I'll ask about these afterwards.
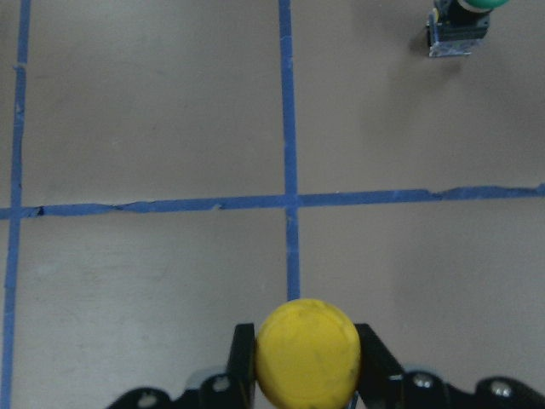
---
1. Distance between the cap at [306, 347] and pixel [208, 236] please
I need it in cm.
19.8 cm.
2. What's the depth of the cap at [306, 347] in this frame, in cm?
13.6 cm.
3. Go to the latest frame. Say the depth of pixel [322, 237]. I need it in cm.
31.3 cm.
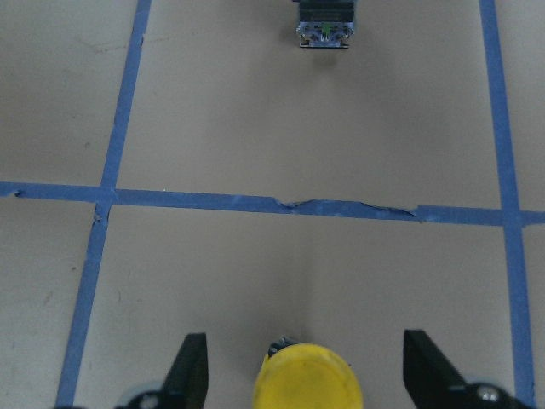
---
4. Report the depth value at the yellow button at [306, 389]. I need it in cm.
17.3 cm.
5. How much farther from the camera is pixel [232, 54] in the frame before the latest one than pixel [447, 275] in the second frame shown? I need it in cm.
11.1 cm.
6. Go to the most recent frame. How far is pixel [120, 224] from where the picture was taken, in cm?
24.0 cm.
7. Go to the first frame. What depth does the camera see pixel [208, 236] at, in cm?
32.2 cm.
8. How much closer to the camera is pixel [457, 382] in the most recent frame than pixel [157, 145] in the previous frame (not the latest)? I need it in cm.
21.9 cm.
